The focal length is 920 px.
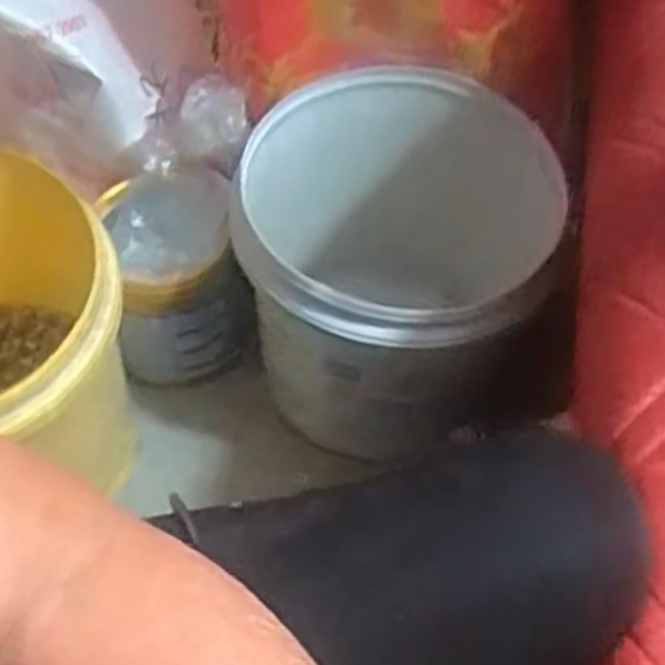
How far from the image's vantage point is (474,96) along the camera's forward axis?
821 mm

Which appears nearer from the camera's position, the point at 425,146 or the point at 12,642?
the point at 12,642

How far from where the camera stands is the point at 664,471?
1.295 feet

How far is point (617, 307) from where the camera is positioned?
47.7 cm

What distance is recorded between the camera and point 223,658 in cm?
28.5

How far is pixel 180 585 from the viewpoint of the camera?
11.98 inches

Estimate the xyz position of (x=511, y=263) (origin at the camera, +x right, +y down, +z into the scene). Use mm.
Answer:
(182, -70, 928)

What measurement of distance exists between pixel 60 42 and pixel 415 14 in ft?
1.086

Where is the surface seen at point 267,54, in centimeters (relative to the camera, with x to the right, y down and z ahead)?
(-7.6, -32.6, 109.9)

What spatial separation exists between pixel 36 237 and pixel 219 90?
22.3 centimetres

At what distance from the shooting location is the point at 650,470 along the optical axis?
400mm

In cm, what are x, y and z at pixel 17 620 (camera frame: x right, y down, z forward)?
(-9.5, 8.7, 27.7)

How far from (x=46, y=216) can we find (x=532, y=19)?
0.429 meters

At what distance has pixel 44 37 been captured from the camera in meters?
0.878

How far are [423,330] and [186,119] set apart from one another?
35.9 cm

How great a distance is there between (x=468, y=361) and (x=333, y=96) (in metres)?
0.284

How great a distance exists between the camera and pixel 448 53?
0.881 m

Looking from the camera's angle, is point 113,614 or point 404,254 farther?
point 404,254

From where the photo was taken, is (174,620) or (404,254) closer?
(174,620)

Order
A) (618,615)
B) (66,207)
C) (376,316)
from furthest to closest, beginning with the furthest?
(66,207), (376,316), (618,615)

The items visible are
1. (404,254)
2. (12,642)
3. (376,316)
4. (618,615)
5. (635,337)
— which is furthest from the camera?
(404,254)

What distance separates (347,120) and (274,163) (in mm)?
108

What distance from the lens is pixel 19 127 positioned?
1035 millimetres
